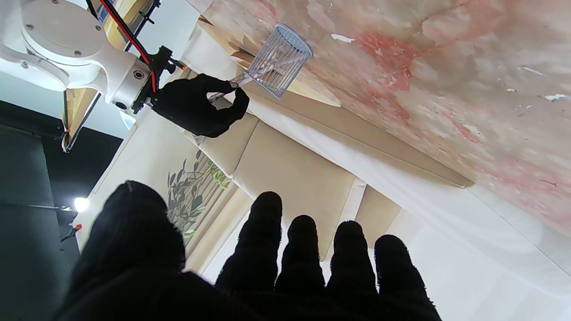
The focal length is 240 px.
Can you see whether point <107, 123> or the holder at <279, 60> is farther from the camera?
point <107, 123>
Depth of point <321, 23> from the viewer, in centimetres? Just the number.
29.9
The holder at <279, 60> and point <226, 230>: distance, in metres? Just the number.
0.562
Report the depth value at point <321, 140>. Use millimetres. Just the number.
685
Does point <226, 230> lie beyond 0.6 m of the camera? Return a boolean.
true
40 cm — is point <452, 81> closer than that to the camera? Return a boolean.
true
